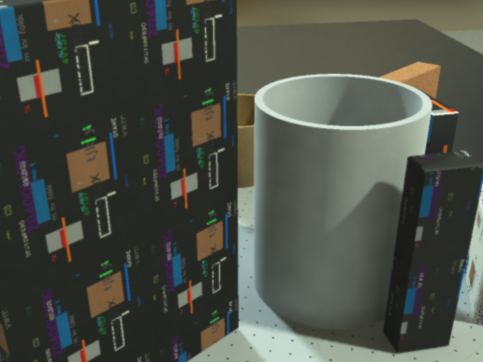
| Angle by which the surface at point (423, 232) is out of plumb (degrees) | 0 |
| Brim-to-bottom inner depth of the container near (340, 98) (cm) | 12.1 |
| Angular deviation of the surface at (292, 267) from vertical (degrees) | 0 |
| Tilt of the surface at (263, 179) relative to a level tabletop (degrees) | 90 |
